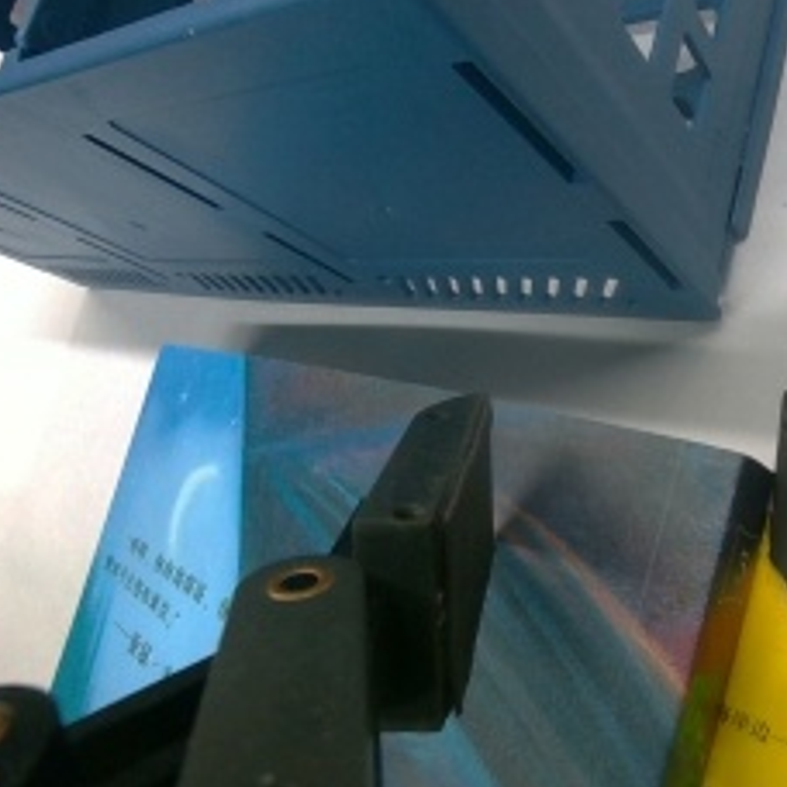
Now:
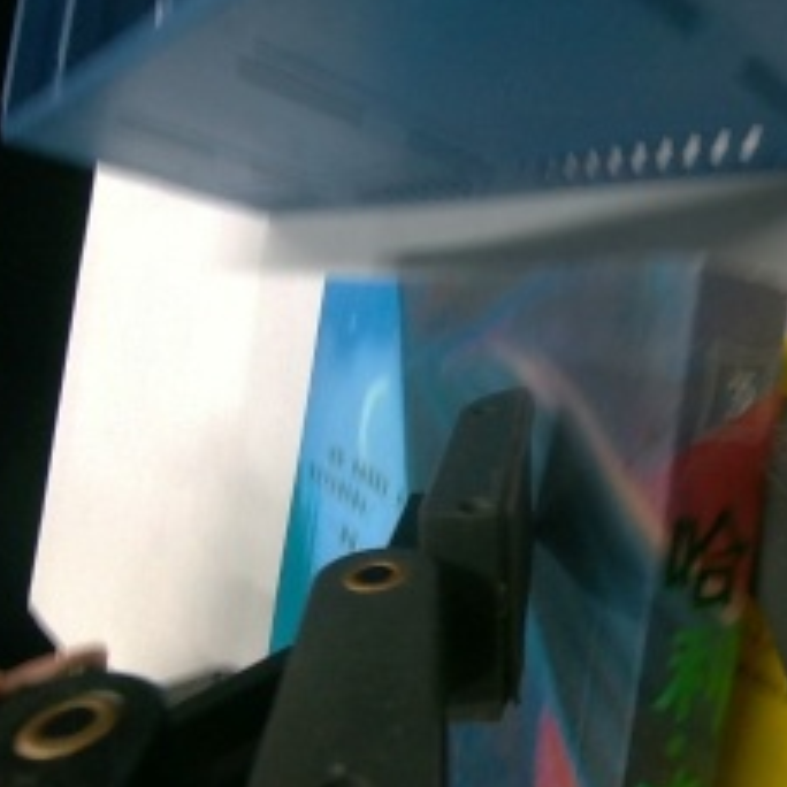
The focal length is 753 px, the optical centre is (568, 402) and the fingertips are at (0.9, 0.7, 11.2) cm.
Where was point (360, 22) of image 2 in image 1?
[230, 118]
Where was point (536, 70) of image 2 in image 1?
[410, 195]
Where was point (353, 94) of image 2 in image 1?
[208, 188]
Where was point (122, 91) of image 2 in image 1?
out of view
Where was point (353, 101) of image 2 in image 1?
[207, 195]
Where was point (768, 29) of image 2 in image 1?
[633, 196]
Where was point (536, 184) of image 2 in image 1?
[397, 299]
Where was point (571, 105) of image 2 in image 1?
[439, 232]
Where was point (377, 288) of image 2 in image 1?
[220, 363]
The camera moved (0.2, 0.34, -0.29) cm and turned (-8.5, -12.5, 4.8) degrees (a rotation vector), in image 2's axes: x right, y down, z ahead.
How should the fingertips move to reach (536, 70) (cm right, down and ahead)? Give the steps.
In image 1: (410, 195)
Lens distortion: small, but the parallax is too slight for a reliable depth
Depth by eye ≈ 11.5 cm
Right of the camera = (x − centre x) × depth / focal length = (536 − 568) × 11.5 / 753 = -0.5 cm
Down from the camera = (y − centre y) × depth / focal length = (70 − 402) × 11.5 / 753 = -5.1 cm
Offset = (right, down, depth) − fingertips = (-0.5, -5.1, 11.5) − (0.9, 0.7, 11.2) = (-1.4, -5.8, 0.3) cm
Would the fingertips close on that exact spot? no
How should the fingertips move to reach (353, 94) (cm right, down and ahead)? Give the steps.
In image 1: (208, 188)
Lens distortion: small
Corrected for the turn = (208, 188) rotated by (8.5, 12.5, -4.8) degrees = (361, 107)
Shift in y = 107 − 94 = 13 px
Pixels from centre = 107 − 402 = -295 px
Depth = (focal length × move down − pixels from centre × move ahead) / shift = (753 × 0.34 − (-295) × (-0.29)) / 13 = (256.02 − 85.55) / 13 = 170.47 / 13 = 13.1 cm
Right of the camera = (x − centre x) × depth / focal length = (353 − 568) × 13.1 / 753 = -3.7 cm
Down from the camera = (y − centre y) × depth / focal length = (94 − 402) × 13.1 / 753 = -5.4 cm
Offset = (right, down, depth) − fingertips = (-3.7, -5.4, 13.1) − (0.9, 0.7, 11.2) = (-4.6, -6.1, 1.9) cm
Would the fingertips close on that exact spot? no
